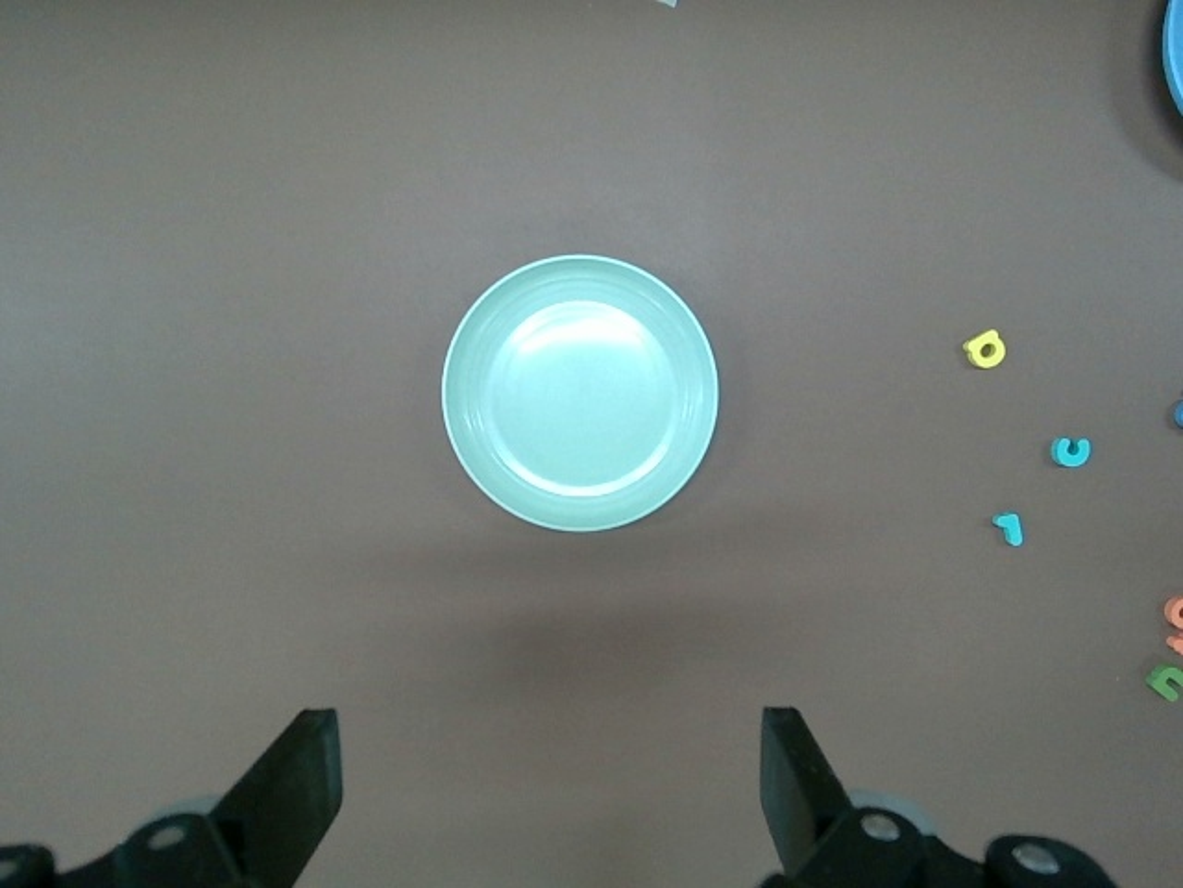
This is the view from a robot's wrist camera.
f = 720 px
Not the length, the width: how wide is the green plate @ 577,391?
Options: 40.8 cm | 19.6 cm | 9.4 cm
19.6 cm

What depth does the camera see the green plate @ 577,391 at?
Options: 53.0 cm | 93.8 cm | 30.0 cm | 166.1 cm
53.0 cm

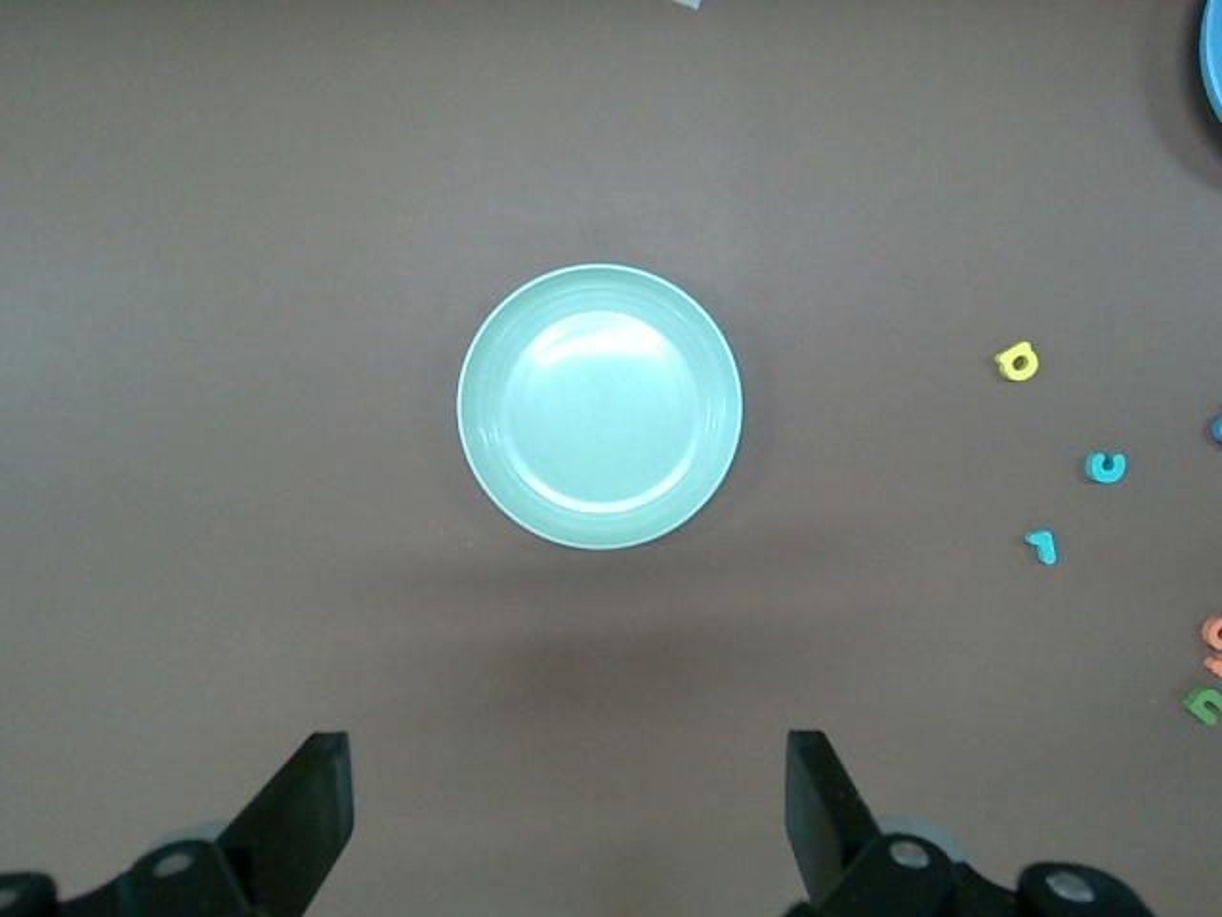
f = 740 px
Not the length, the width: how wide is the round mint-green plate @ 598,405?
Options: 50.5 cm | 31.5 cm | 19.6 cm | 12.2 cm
19.6 cm

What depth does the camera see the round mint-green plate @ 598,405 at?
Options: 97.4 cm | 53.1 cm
53.1 cm

